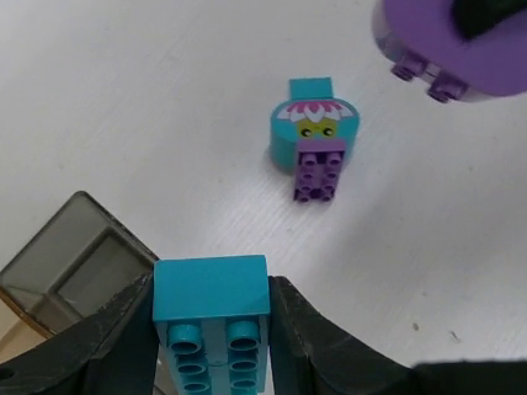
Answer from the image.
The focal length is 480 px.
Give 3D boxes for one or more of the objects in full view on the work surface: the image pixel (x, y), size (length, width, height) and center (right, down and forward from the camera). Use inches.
1. toy block figure: [314, 133], [3.5, 2.3, 2.4], [1.4, -1.7, 13.9] in

